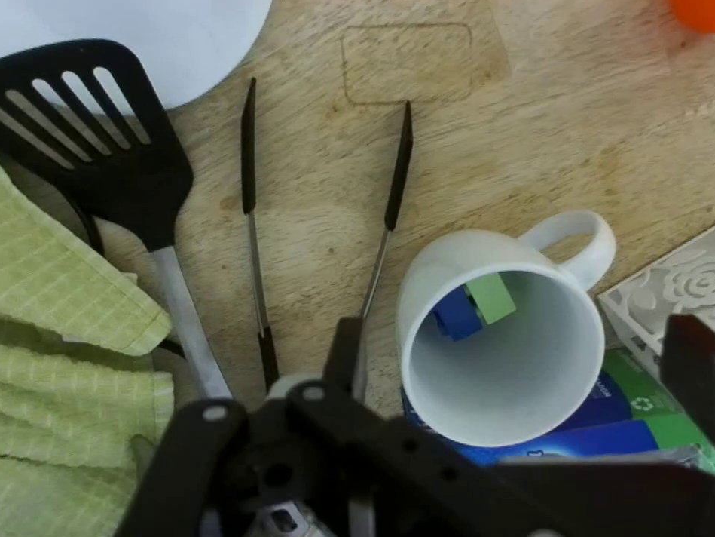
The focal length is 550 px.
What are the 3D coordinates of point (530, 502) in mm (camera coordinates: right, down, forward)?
(24, 32, 74)

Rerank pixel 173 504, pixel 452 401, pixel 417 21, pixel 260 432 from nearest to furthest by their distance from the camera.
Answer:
pixel 173 504
pixel 260 432
pixel 452 401
pixel 417 21

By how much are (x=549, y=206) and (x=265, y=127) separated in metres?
0.18

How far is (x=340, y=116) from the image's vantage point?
0.32 meters

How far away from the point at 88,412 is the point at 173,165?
0.518 ft

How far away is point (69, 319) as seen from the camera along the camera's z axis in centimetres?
31.0

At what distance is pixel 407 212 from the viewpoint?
333mm

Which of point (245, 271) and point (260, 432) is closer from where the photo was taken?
point (260, 432)

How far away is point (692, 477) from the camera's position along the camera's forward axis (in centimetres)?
8.7

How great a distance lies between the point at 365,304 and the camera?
347 mm

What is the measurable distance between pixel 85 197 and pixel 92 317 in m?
0.07

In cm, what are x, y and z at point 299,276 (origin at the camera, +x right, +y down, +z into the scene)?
(-3.5, 0.5, 34.6)

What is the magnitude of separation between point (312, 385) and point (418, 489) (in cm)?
4.2

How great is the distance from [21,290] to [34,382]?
50mm

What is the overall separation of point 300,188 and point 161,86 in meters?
0.09

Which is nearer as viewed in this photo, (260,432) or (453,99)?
(260,432)

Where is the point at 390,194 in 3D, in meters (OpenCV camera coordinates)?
(0.020, -0.043, 0.320)

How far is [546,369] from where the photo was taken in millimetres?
278

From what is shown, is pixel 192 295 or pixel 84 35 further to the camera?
pixel 192 295

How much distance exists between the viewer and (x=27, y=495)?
0.33 meters

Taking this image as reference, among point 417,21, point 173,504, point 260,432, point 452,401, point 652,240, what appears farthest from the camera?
point 652,240

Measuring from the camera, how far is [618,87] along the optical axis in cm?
31.0

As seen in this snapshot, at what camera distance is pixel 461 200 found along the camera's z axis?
0.33m
